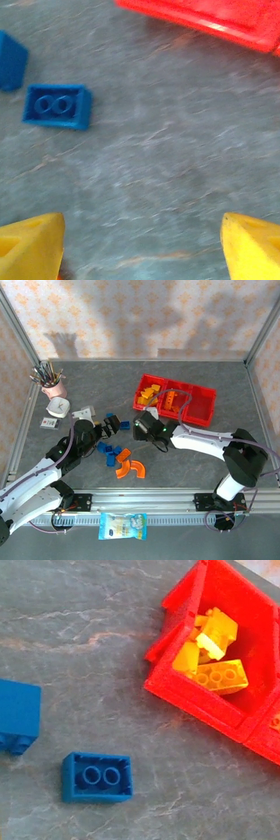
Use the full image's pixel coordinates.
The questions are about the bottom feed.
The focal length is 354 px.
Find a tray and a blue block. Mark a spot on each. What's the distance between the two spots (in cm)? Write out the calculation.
Tray: at (195, 702), depth ≈ 33.1 cm
Blue block: at (12, 715), depth ≈ 22.9 cm
Gap in the image plane ≈ 12.9 cm
Depth gap = 33.1 − 22.9 = 10.2 cm
Distance = √(gap in the image plane² + depth gap²) = √(12.9² + 10.2²) = 16.4 cm
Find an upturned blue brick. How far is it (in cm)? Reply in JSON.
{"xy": [96, 777], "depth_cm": 25.7}
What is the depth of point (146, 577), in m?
0.44
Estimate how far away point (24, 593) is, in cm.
31.8
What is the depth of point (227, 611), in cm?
43.9
